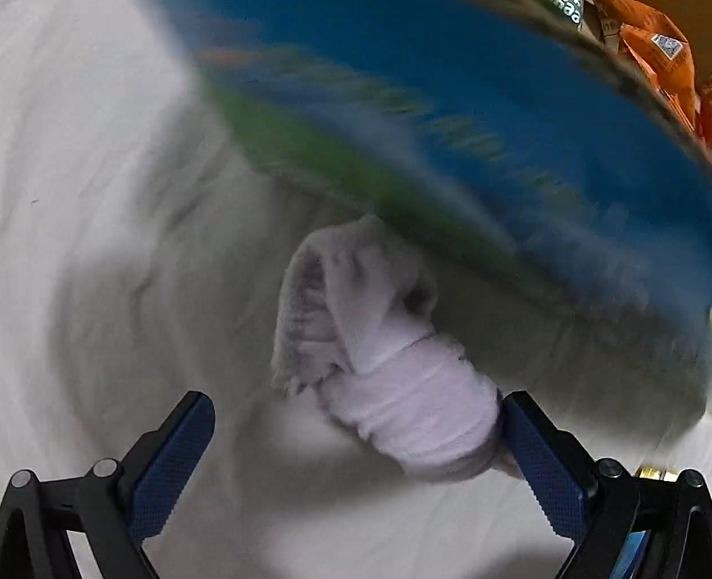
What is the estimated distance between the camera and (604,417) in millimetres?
125

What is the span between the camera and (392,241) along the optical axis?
102 mm

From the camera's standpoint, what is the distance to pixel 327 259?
0.10m

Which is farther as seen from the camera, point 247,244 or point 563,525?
point 247,244

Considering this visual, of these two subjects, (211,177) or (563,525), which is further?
(211,177)

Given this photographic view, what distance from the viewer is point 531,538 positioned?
0.12m

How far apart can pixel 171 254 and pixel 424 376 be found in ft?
0.30

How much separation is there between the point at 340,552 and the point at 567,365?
12.2 centimetres

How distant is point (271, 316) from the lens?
113mm

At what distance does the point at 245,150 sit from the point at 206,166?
1.5 cm

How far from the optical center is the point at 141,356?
4.19 inches

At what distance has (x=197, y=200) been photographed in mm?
110

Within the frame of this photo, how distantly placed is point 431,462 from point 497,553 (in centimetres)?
9.1

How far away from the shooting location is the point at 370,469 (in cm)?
11.6

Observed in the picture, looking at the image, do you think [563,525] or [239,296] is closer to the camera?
[563,525]

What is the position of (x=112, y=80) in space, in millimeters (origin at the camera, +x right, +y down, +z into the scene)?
(-107, -91, 104)

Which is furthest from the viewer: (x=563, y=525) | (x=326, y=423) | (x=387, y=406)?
(x=326, y=423)

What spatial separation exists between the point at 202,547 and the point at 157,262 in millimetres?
120

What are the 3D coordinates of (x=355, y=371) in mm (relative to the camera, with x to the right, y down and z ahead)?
(0, 23, 94)

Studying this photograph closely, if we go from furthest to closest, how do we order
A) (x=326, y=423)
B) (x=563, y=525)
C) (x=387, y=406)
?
(x=326, y=423)
(x=387, y=406)
(x=563, y=525)

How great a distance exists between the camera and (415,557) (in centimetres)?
11.8

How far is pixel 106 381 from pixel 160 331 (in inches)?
1.29

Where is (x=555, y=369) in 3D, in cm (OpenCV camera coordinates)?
(8.0, 3.2, 12.2)
